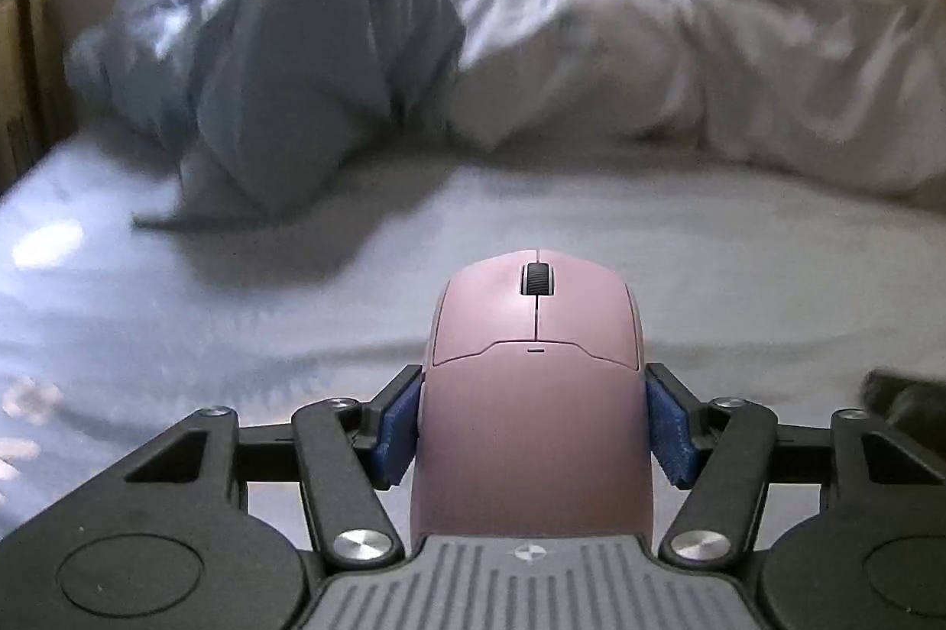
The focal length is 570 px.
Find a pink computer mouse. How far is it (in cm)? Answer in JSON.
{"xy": [532, 395], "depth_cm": 11.5}
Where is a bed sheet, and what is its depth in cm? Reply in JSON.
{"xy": [65, 333], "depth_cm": 33.0}
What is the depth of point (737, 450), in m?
0.085
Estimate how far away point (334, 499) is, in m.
0.070
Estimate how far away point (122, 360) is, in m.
0.320
